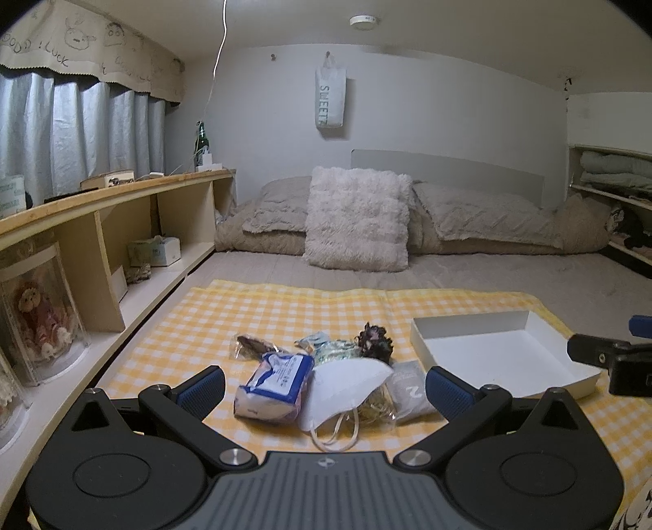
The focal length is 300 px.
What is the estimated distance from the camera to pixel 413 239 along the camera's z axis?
1123mm

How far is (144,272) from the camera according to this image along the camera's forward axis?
764 millimetres

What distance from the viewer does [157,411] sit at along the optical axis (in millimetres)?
76

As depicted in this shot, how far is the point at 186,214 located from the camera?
3.558ft

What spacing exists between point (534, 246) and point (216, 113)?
161.5 cm

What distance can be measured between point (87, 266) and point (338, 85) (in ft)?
3.972

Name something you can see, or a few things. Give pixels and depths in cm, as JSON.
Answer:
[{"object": "blue tissue pack", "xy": [275, 385], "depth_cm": 37.5}, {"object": "yellow checked cloth", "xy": [253, 314], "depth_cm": 68.9}, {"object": "empty white tray", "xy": [501, 359], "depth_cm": 52.3}, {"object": "white face mask", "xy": [346, 383], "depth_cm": 41.4}, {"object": "fluffy cushion", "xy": [359, 218], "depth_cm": 97.6}, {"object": "dark scrunchie", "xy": [375, 347], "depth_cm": 51.5}]

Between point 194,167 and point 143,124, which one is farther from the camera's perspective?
point 194,167

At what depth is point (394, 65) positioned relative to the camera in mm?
1135

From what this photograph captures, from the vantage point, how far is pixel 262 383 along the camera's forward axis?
37.8cm

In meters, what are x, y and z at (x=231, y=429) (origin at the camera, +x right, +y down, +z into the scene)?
(-0.125, 0.174, 0.363)

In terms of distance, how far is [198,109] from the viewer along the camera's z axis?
3.914 feet

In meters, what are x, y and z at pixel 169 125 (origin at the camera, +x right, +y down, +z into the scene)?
(-0.789, -0.868, 1.211)

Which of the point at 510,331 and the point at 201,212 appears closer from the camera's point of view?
the point at 510,331

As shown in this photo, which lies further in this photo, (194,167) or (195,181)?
(194,167)

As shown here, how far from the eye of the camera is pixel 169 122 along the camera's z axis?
1.204 metres

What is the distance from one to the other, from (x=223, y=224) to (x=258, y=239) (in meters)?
0.162

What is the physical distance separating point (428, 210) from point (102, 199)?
1.166 metres
